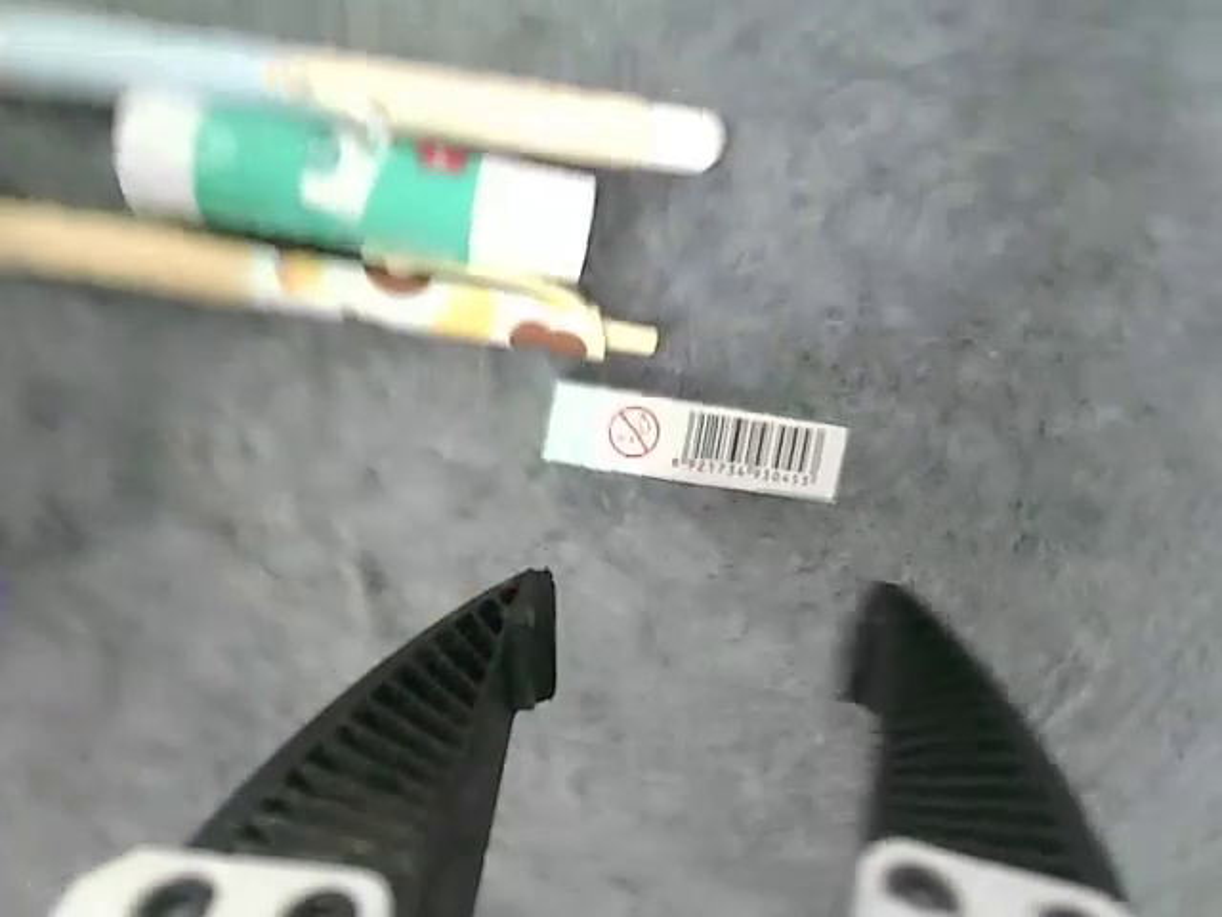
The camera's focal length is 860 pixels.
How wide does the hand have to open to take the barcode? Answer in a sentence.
The real width of the barcode is roughly 0.4 inches.
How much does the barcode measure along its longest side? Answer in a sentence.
The object referred to as the barcode is roughly 1.1 inches long.
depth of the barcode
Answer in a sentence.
The barcode sits 6.8 inches from the camera.
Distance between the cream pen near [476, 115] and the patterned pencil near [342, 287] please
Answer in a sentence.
The straight-line distance between the cream pen and the patterned pencil is 1.7 inches.
